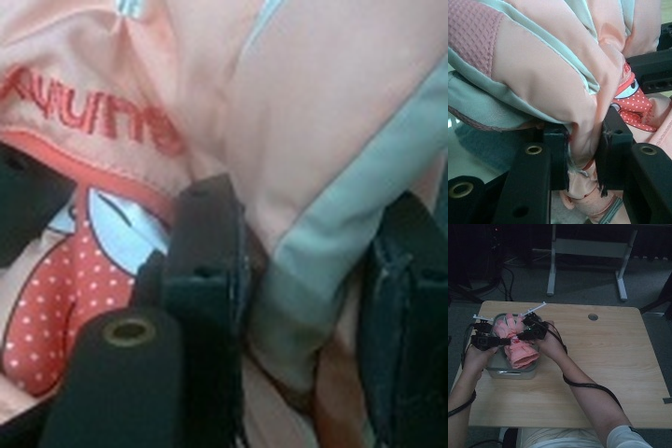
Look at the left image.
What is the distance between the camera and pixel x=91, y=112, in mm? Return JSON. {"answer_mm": 92}
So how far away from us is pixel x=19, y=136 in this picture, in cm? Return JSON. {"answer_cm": 9.3}
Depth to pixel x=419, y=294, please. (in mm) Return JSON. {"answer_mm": 72}
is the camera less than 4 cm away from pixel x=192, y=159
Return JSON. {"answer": false}
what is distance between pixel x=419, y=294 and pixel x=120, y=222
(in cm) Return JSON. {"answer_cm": 4.1}
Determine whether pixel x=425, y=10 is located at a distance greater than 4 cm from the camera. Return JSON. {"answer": true}
